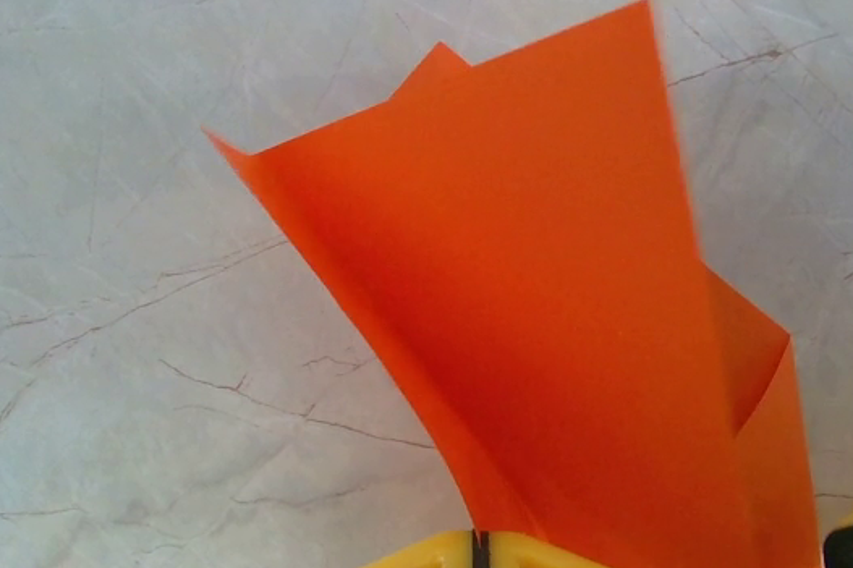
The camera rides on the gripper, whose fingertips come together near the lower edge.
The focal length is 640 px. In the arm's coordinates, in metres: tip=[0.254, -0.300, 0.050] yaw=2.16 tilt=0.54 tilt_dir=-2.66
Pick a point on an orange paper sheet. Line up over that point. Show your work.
Orange paper sheet: pixel (491, 219)
Going straight down, the gripper lands at: (470, 519)
Gap right in the image ~ 0.004 m
Gap up in the image ~ 0.059 m
Image right, in the arm's axes = (cos(yaw), sin(yaw)) = (cos(2.16), sin(2.16)) = (-0.556, 0.831)
Image up, in the arm's axes = (-sin(yaw), cos(yaw)) = (-0.831, -0.556)
Move = gap right * image right + gap up * image up = 0.004 * (-0.556, 0.831) + 0.059 * (-0.831, -0.556) = (-0.051, -0.029) m
Target = tip + move = (0.254, -0.300) + (-0.051, -0.029) = (0.203, -0.329) m
Length of the move = sqrt((-0.051)**2 + (-0.029)**2) = 0.059 m
Lined up before moving (within 0.02 m)? 0.059 >= 0.02, so no
